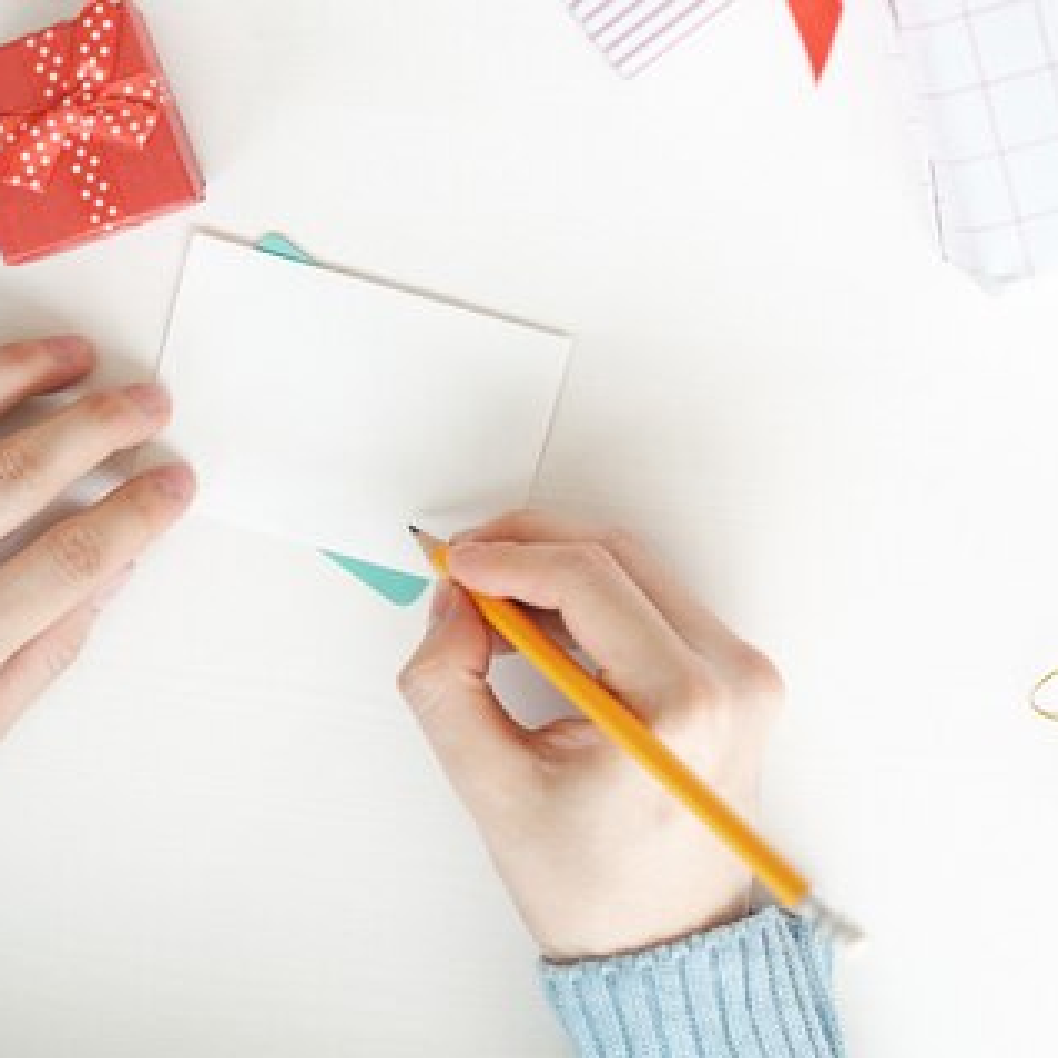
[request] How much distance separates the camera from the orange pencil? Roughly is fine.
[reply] about 51 cm
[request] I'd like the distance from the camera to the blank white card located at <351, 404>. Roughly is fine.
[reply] about 59 cm
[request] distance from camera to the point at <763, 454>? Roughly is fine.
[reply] about 61 cm
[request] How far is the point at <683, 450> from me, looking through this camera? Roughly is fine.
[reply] about 61 cm
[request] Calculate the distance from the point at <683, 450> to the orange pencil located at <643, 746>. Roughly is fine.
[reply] about 13 cm
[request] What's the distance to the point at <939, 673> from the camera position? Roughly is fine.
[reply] about 62 cm
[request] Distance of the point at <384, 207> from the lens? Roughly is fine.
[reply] about 60 cm
